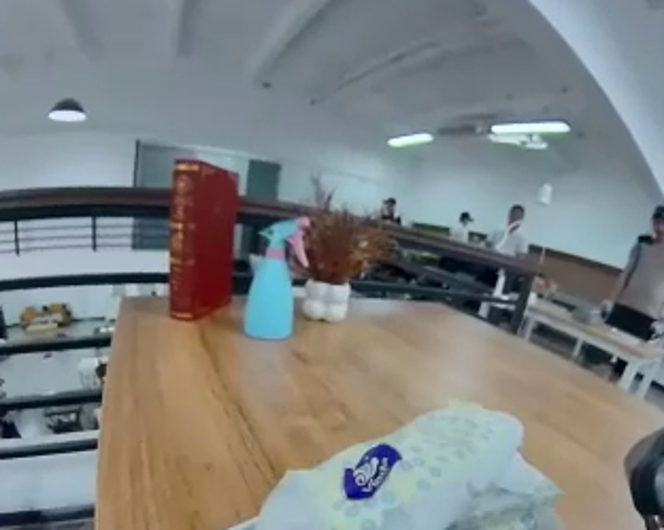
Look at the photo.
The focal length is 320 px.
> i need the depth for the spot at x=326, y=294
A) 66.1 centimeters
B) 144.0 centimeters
A) 66.1 centimeters
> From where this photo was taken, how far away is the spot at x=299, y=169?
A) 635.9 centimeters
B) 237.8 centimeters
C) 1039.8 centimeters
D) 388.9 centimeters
A) 635.9 centimeters
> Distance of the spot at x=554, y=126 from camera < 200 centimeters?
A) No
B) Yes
A) No
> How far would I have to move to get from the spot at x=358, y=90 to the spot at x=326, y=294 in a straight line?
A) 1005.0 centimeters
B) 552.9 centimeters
B) 552.9 centimeters
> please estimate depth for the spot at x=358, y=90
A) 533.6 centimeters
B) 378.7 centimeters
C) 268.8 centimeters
A) 533.6 centimeters
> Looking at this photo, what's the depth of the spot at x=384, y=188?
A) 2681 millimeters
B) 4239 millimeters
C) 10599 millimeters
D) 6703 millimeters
D) 6703 millimeters
